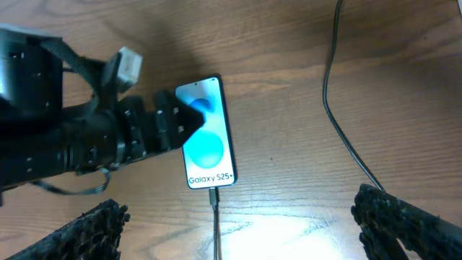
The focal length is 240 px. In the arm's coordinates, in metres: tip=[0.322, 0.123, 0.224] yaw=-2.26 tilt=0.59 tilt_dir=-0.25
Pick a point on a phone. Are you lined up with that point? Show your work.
Phone: at (207, 147)
Spot straight below the gripper: (277, 171)
Gap right in the image ≈ -0.097 m
Gap up in the image ≈ 0.031 m
Image right, in the arm's axes = (cos(yaw), sin(yaw)) = (cos(-2.26), sin(-2.26)) = (-0.636, -0.772)
Image up, in the arm's axes = (-sin(yaw), cos(yaw)) = (0.772, -0.636)
Move = gap right × image right + gap up × image up = -0.097 × (-0.636, -0.772) + 0.031 × (0.772, -0.636) = (0.086, 0.055) m
Target = tip + move = (0.322, 0.123) + (0.086, 0.055) = (0.408, 0.178) m
Distance to move = √(0.086² + 0.055²) = 0.102 m
Lined up (within 0.02 m)? 0.102 ≥ 0.02, so no
